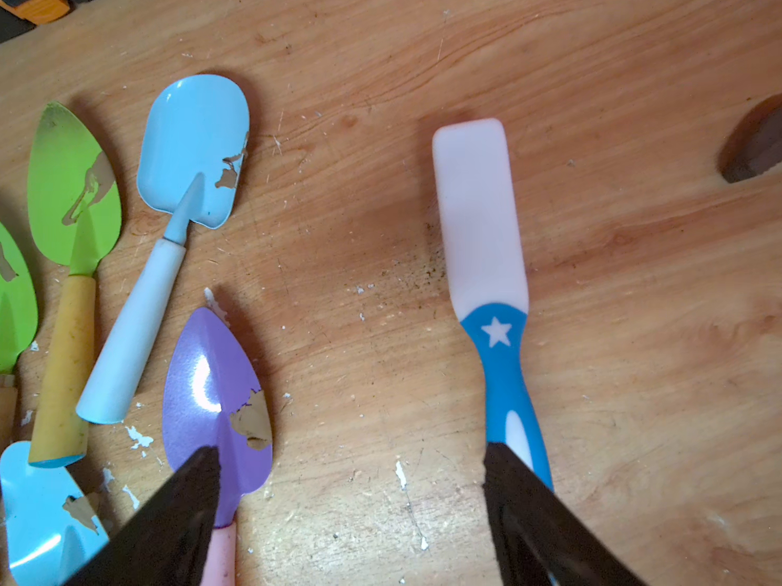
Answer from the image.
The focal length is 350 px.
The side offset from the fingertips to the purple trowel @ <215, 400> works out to 3.3 inches to the left.
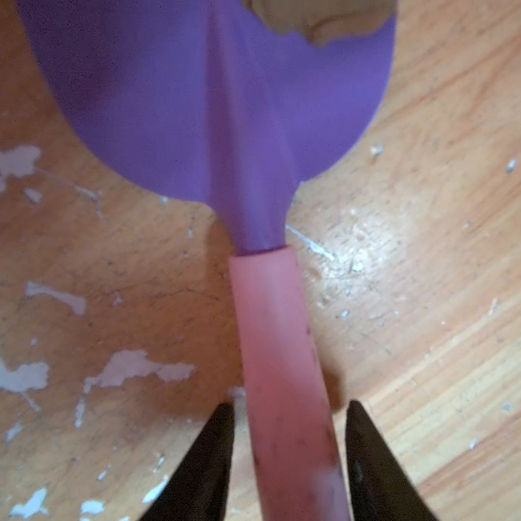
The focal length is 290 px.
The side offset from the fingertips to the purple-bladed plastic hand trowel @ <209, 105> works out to 0.7 inches to the left.
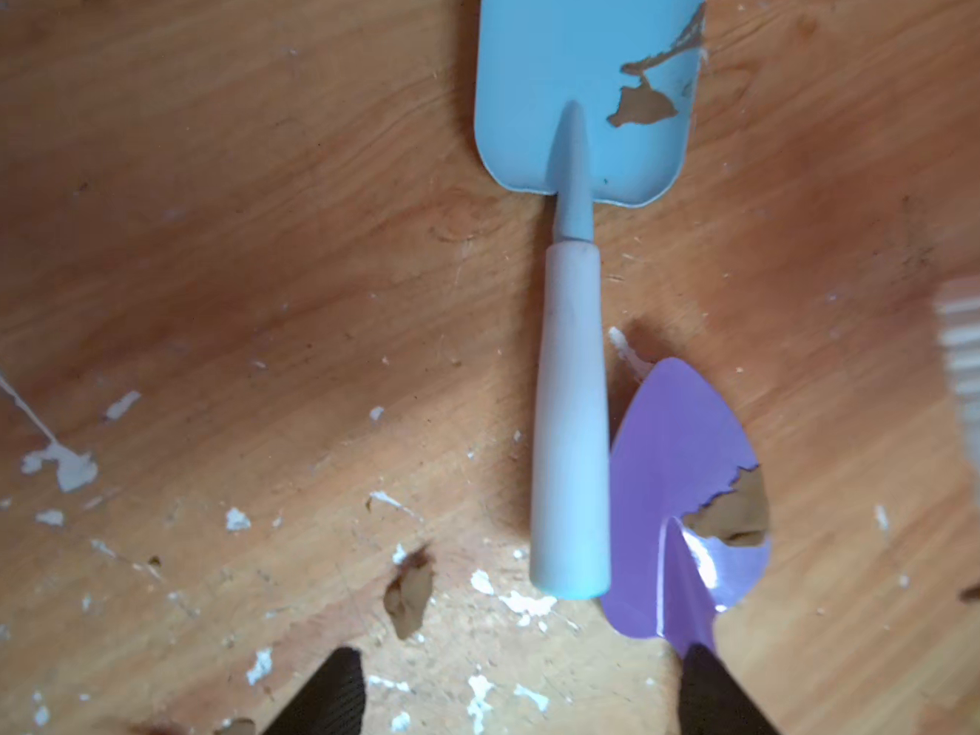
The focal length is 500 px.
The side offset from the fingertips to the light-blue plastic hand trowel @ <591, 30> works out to 1.0 inches to the right.
